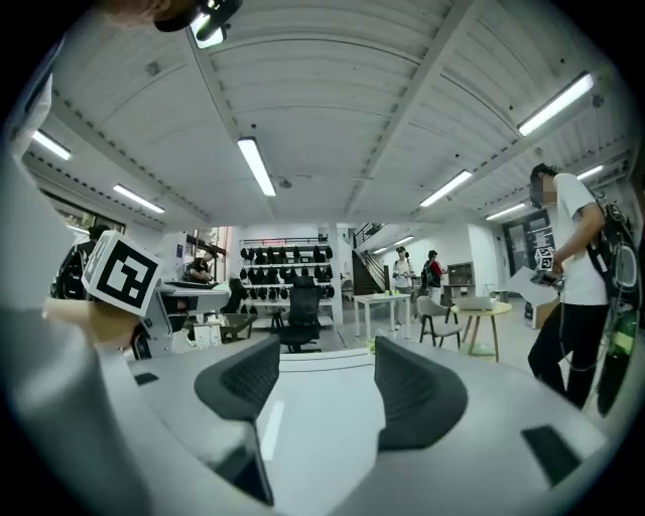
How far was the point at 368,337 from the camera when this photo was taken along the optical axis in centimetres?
218.0

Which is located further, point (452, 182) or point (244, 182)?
point (244, 182)

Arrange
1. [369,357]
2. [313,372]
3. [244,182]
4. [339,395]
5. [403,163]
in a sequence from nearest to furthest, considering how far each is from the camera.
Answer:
[339,395]
[313,372]
[369,357]
[403,163]
[244,182]

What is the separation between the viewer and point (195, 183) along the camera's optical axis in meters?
2.15

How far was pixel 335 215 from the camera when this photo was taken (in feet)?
12.97

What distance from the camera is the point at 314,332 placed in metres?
1.85

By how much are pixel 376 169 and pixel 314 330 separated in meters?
2.53

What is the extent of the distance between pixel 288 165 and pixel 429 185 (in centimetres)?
285.5

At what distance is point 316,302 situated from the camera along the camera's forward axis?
6.645 ft

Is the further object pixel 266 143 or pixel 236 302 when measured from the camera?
pixel 236 302

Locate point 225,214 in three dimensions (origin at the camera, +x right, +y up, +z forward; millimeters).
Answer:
(-2715, 1282, 3564)

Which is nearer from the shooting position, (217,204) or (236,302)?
(236,302)

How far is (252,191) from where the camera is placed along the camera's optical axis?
9.156 ft

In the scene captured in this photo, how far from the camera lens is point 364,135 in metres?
1.64

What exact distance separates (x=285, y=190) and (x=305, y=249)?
132.0 cm

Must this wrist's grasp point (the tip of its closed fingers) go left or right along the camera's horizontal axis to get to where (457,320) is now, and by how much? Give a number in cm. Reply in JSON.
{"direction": "right", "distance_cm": 160.7}

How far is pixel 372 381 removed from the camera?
1.133ft

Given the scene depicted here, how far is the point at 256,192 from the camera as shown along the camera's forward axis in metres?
2.83

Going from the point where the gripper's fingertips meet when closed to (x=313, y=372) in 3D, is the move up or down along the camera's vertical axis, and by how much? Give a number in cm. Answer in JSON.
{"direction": "down", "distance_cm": 29.3}

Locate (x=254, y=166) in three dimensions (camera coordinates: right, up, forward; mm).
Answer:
(-920, 1225, 1666)

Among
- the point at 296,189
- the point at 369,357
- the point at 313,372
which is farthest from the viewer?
the point at 296,189

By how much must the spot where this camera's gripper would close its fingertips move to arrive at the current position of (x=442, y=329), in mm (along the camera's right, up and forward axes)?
(1339, -715, 1281)

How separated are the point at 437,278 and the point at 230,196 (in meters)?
5.18

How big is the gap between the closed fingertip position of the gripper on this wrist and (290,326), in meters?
2.20

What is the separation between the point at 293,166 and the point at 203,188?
1929mm

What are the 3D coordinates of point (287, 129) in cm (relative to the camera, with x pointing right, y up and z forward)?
(-47.5, 165.1, 151.1)

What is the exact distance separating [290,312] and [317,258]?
1.48 m
